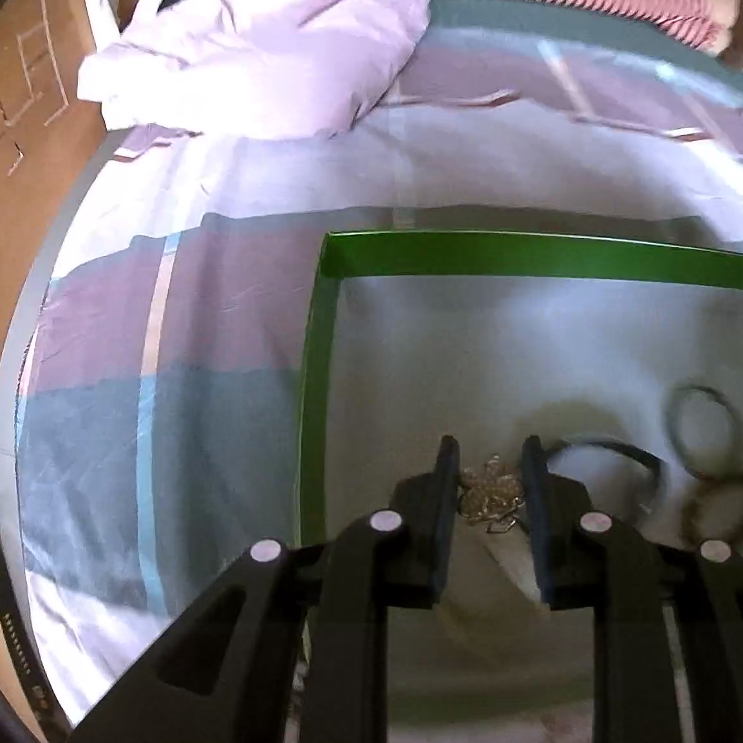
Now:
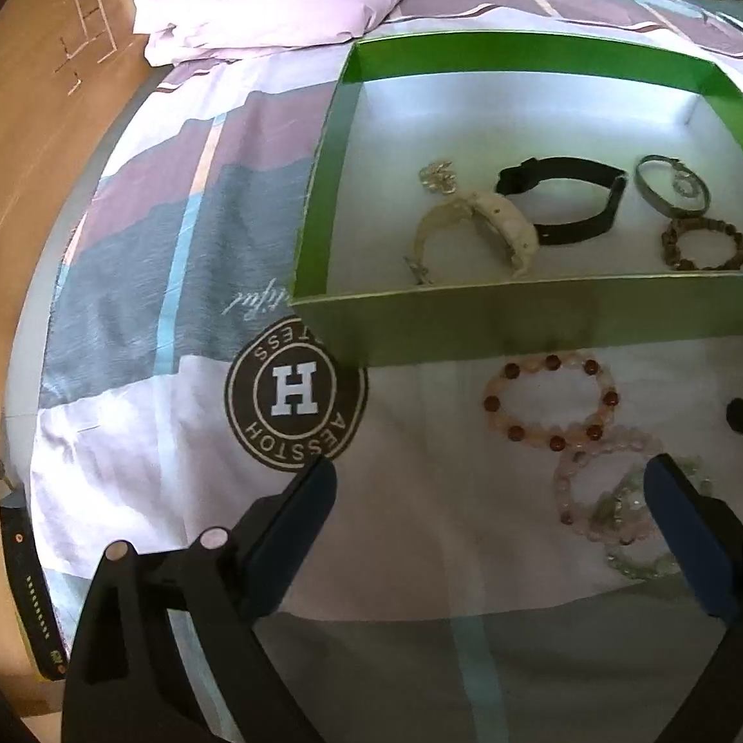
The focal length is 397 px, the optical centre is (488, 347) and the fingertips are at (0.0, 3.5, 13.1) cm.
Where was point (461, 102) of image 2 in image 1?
[468, 304]
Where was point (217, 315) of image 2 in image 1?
[204, 578]
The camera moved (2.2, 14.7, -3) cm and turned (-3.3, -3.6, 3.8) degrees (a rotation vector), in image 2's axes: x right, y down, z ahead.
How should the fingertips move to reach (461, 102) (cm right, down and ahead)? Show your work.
Same point in image 1: (468, 304)
Lens distortion: too large to triangulate
Depth ≈ 25.8 cm
Right of the camera ≈ -2.1 cm
Down from the camera ≈ -18.4 cm
Offset = (right, down, depth) - fingertips = (-2.1, -18.4, 25.8) - (0.0, 3.5, 13.1) = (-2.1, -21.9, 12.7) cm
Would closing now pinch that exact spot? no
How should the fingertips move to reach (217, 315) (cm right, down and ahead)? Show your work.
Same point in image 1: (204, 578)
Lens distortion: too large to triangulate
Depth ≈ 19.1 cm
Right of the camera ≈ -15.8 cm
Down from the camera ≈ -1.9 cm
Offset = (right, down, depth) - fingertips = (-15.8, -1.9, 19.1) - (0.0, 3.5, 13.1) = (-15.8, -5.4, 6.0) cm
Would closing now pinch that exact spot? no
